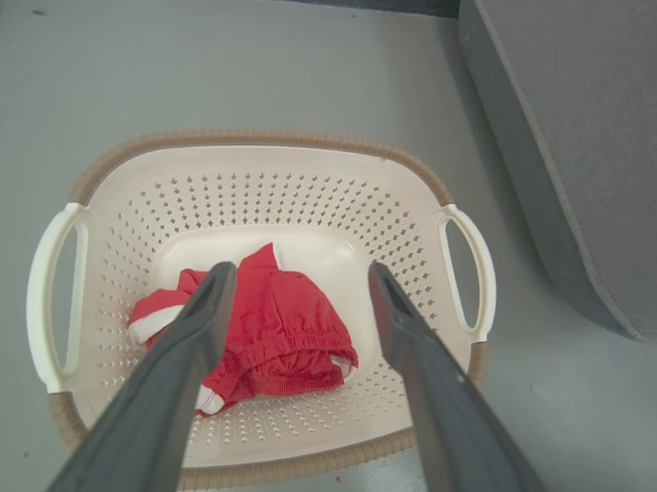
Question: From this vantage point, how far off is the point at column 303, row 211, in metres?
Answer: Close to 0.364 metres.

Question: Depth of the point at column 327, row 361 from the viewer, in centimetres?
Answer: Looks like 30.1 centimetres.

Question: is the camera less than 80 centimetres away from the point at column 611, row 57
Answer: yes

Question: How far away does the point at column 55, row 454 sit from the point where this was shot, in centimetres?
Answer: Around 25.6 centimetres.

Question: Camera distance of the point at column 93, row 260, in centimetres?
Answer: Approximately 22.8 centimetres.

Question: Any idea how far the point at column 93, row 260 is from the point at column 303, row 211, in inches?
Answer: They're about 8.1 inches apart.

